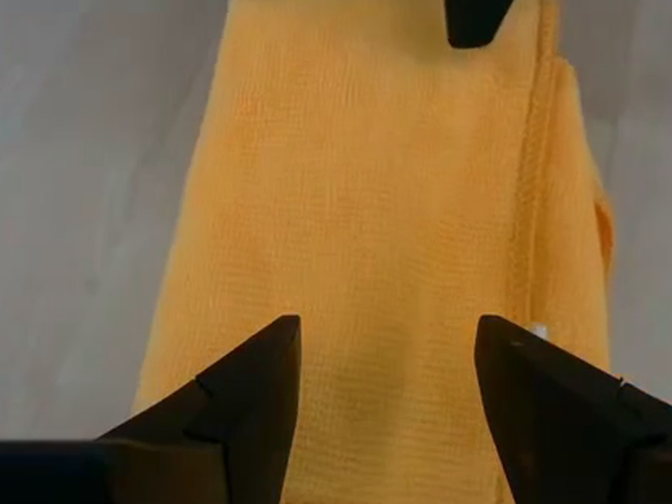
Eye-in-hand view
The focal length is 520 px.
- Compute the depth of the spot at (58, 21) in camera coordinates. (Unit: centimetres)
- 18.3 cm.
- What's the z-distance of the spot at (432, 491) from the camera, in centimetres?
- 12.3 cm.
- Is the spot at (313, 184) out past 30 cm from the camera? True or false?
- False.
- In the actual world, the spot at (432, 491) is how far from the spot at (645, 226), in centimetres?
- 10.8 cm.
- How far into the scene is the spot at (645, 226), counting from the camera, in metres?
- 0.164 m.
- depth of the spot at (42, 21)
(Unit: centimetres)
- 18.3 cm.
